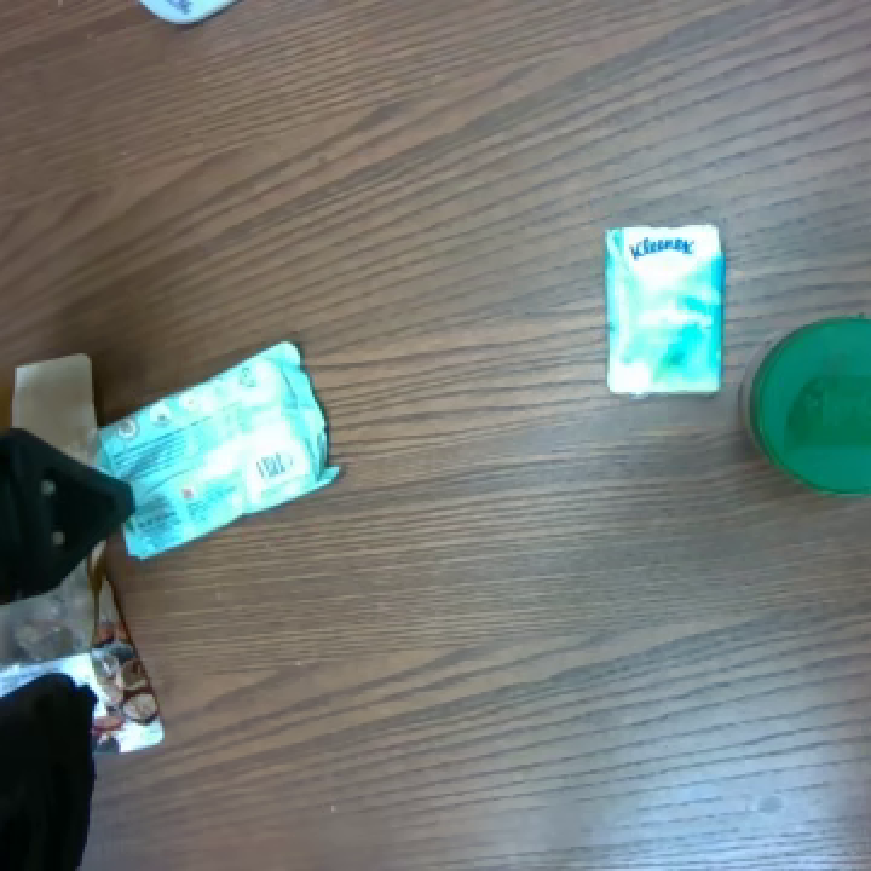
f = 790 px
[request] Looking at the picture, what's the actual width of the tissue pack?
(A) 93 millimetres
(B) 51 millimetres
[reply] (B)
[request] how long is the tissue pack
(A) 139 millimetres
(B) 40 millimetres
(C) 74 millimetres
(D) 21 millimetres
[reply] (C)
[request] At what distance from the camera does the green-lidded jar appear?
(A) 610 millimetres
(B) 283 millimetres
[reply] (B)
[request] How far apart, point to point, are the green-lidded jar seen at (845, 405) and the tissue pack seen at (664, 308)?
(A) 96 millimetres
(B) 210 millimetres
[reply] (A)
